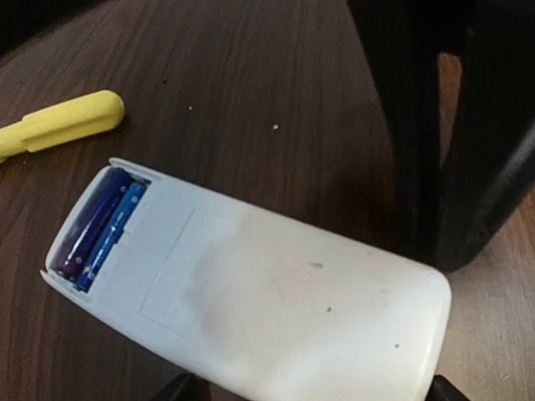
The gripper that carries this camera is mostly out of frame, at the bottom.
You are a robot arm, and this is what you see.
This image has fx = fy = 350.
Is the yellow-handled screwdriver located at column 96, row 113 found on the right side of the jaws from the camera's view? Yes or no?
No.
In the direction the gripper is pointing, how far off is the yellow-handled screwdriver? Tell me briefly.
Around 7.6 centimetres to go.
